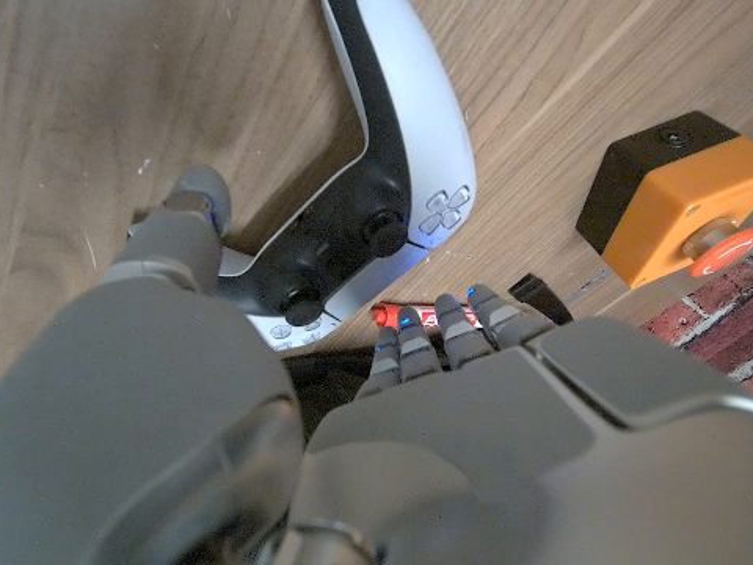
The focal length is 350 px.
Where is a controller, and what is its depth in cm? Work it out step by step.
Location: (377, 195)
Edge pixels: (302, 346), (426, 32)
Span in the image = sqrt((426 - 302)**2 + (346 - 32)**2) = 338 px
Real span ~ 14.6 cm
Depth = focal length * real span / span in the image = 350 * 14.6 / 338 = 15.1 cm
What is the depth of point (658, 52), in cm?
19.4
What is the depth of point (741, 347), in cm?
48.9
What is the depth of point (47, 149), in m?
0.13
